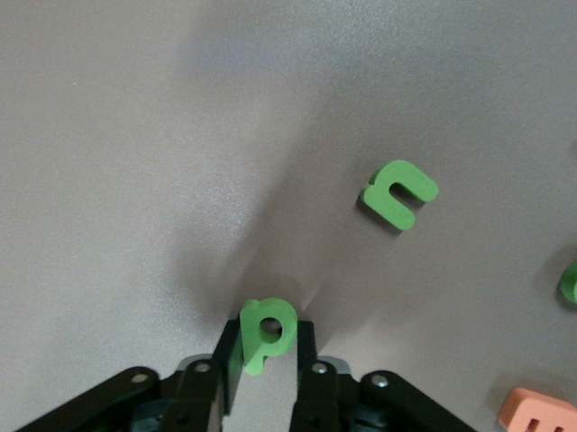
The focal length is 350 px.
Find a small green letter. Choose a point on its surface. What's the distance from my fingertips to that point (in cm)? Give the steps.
Where the fingertips would meet: pixel (269, 351), depth ≈ 16.4 cm
Small green letter: pixel (261, 344), depth ≈ 14.8 cm
Forward = object depth − fingertip depth = 14.8 − 16.4 = -1.6 cm
Right of the fingertips ≈ -0.2 cm
Down from the fingertips ≈ -0.9 cm
Straight-line distance = √(forward² + right² + down²) = √((-1.6)² + (-0.2)² + (-0.9)²) = 1.8 cm
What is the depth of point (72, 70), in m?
0.139
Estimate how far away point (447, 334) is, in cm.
15.8
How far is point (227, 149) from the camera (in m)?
0.144
